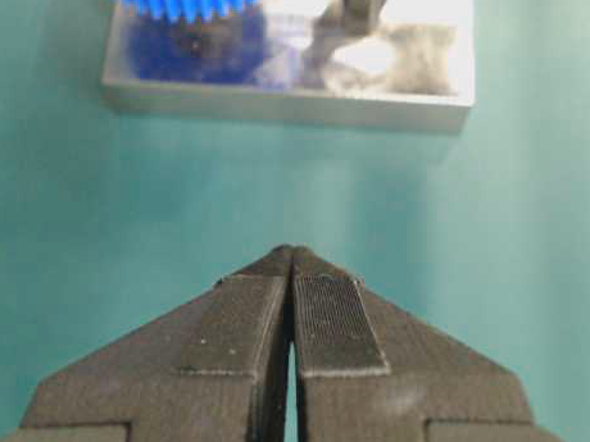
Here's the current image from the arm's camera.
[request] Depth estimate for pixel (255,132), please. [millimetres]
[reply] 345 mm
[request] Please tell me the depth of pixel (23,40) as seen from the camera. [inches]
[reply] 14.4 in
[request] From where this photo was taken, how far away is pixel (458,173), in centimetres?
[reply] 33.6 cm
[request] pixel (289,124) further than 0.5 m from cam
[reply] No
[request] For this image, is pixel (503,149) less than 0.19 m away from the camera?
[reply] No
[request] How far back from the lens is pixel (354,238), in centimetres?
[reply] 32.5 cm
